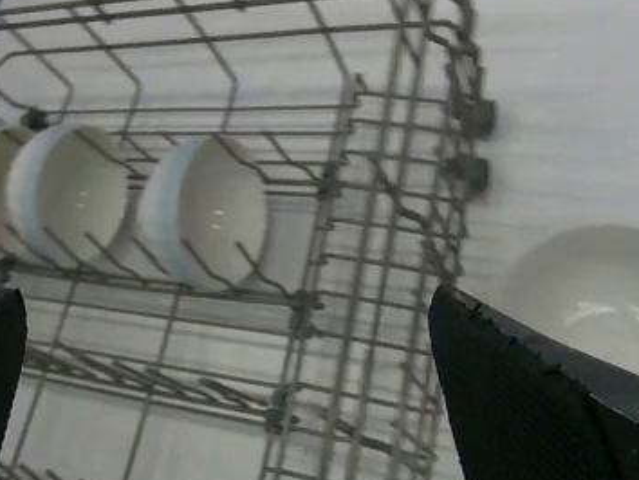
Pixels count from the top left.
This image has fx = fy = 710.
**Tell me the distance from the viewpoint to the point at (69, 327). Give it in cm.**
62.2 cm

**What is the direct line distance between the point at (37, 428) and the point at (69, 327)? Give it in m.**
0.090 m

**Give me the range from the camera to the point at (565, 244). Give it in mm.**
450 mm

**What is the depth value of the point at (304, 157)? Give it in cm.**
61.2 cm

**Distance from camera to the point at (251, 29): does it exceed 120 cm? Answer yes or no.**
No

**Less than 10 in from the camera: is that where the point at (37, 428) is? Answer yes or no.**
No

